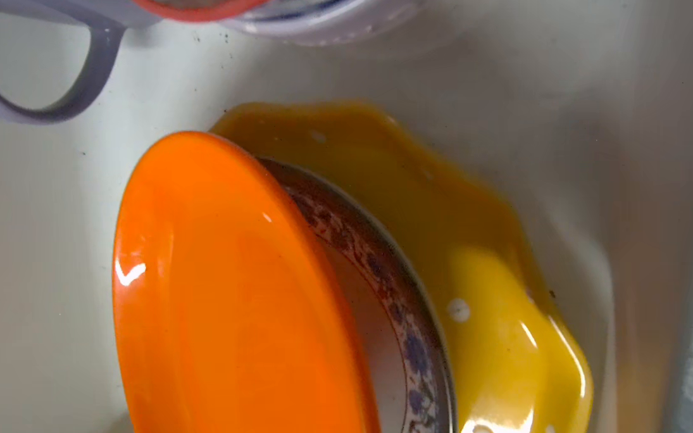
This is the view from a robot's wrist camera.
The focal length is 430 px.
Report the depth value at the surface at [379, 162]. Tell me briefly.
Approximately 0.146m.
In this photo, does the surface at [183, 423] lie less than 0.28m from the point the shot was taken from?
Yes
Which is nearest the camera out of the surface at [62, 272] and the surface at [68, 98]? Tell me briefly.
The surface at [68, 98] is nearer the lens.
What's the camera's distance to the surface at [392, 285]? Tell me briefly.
0.136m, roughly.
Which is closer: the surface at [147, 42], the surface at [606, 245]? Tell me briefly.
The surface at [606, 245], it seems.
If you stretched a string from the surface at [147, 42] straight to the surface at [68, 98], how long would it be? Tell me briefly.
Approximately 0.049m.
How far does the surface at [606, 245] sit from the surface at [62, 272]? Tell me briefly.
It's about 0.249m.
